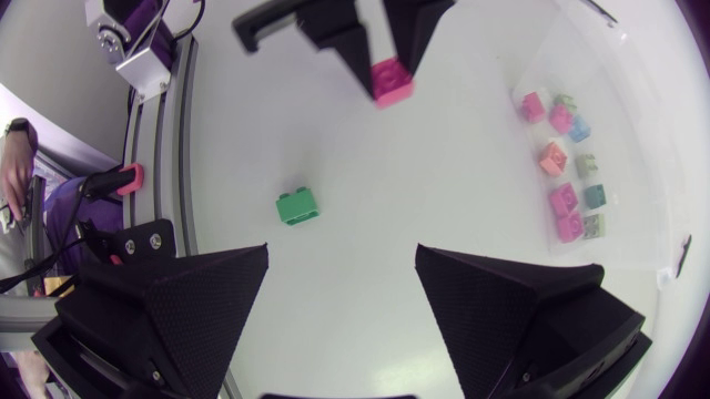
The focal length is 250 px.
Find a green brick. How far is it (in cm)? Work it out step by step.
Pixel: (296, 206)
Edge pixels: (278, 213), (314, 200)
Size in the image = √((314 − 278)² + (213 − 200)²) = 38 px
Real size ≈ 3.2 cm
Depth = focal length × real size ÷ size in the image = 250 × 3.2 ÷ 38 = 21.1 cm
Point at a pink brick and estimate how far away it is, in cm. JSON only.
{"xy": [393, 83], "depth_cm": 18.3}
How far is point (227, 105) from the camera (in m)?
0.266
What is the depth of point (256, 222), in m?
0.233
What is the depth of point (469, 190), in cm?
24.2
